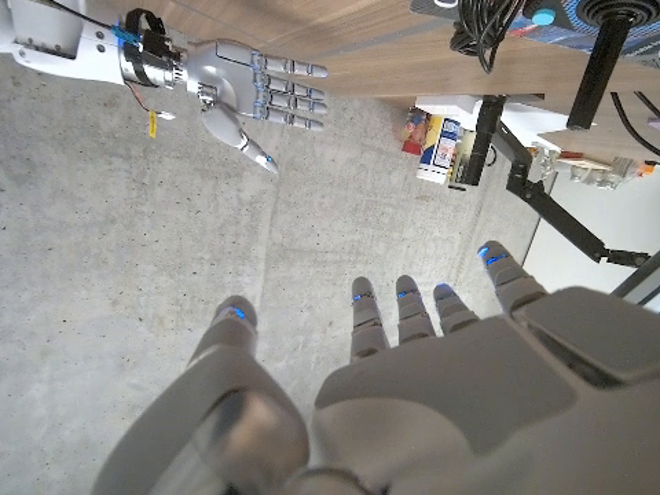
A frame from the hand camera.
what is distance between the point at (420, 220) and the point at (293, 135)
Report lengths in inches. Answer: From the point at (420, 220) to the point at (293, 135) it is 27.0 in.
Compute the depth of the point at (547, 158) in camera coordinates. Report lengths in inches. Answer: The distance between the lens and the point at (547, 158) is 44.0 in.
Which is further into the scene, the point at (191, 263) or the point at (420, 220)? Answer: Comparing how far the point at (191, 263) and the point at (420, 220) are from the camera, the farther is the point at (420, 220).
From this vantage point, how far off is the point at (293, 135) in inches? Answer: By my estimate, the point at (293, 135) is 39.4 in from the camera.
